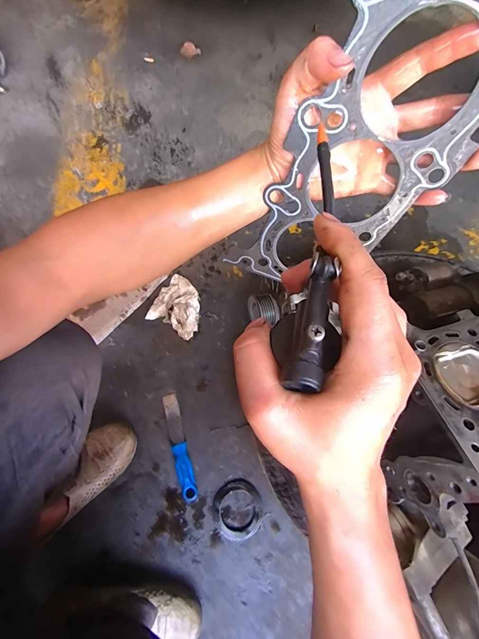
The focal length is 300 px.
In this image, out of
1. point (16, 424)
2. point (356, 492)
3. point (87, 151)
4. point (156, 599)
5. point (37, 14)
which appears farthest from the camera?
point (37, 14)

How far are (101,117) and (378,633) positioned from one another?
1.30 metres

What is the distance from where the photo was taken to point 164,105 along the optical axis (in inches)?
41.16

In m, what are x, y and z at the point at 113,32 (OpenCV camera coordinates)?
(-0.488, -1.110, 1.163)

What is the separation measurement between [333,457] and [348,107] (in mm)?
247

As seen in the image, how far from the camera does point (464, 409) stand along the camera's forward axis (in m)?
0.29

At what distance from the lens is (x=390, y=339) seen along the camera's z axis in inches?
5.36

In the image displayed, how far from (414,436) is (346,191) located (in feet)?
0.91

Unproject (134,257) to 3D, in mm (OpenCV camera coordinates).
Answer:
(-99, -59, 286)

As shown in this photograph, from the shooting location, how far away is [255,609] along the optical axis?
546 mm

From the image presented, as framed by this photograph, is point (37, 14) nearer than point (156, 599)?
No

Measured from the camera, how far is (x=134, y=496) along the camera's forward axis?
599 millimetres

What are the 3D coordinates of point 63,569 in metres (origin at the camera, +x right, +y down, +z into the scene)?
(-0.317, 0.450, 0.542)

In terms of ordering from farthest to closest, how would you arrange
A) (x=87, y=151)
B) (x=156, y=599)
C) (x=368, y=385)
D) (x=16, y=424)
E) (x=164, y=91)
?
(x=164, y=91) → (x=87, y=151) → (x=156, y=599) → (x=16, y=424) → (x=368, y=385)

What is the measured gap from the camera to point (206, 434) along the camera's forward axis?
64.0 centimetres

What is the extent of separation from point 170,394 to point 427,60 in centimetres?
64.3

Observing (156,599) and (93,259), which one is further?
(156,599)

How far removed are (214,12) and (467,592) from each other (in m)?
1.81

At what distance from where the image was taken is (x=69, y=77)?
1.07m

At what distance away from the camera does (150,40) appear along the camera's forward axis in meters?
1.14

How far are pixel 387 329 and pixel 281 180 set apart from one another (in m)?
0.20

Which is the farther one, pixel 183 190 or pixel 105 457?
pixel 105 457

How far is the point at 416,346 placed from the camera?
0.32 metres
